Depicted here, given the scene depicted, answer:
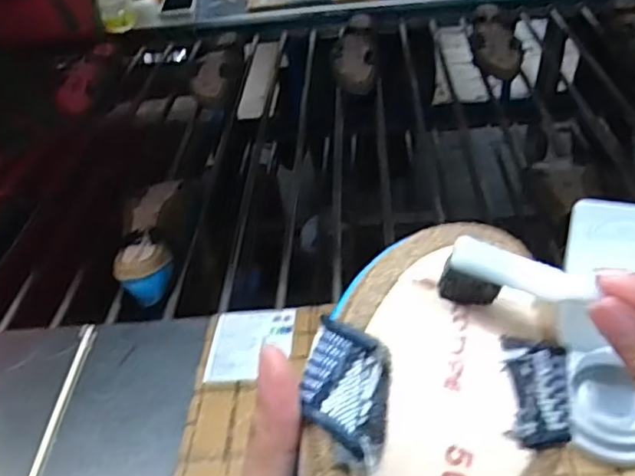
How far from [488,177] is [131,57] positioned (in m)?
0.86

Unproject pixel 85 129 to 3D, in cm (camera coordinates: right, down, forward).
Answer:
(-44.1, -20.8, 119.0)

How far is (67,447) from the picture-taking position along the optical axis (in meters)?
0.52

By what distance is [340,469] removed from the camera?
175 mm

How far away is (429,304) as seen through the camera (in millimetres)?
207

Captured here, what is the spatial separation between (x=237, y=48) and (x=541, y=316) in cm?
114.5

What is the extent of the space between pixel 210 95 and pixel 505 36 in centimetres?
55.0

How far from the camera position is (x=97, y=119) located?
1191 millimetres

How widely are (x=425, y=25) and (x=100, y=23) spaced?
723 millimetres

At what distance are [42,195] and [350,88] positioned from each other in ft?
1.80

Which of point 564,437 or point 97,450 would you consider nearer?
point 564,437

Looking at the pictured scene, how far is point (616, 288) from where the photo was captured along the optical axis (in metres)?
0.19

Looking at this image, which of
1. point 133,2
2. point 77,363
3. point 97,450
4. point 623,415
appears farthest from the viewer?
point 133,2

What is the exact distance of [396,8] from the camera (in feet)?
4.60

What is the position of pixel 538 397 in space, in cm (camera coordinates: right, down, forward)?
(7.3, 5.3, 19.7)

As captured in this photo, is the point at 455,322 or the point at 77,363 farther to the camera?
the point at 77,363

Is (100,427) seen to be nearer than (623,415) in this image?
No

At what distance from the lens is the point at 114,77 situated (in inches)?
51.13

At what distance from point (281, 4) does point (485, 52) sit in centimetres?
55.1

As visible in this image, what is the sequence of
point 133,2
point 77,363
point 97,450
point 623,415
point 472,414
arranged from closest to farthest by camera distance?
point 472,414 → point 623,415 → point 97,450 → point 77,363 → point 133,2

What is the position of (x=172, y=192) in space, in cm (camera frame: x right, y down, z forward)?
(-19.1, -6.0, 81.6)

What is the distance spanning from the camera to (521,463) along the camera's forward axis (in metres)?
0.19

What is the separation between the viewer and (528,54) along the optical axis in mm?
1392
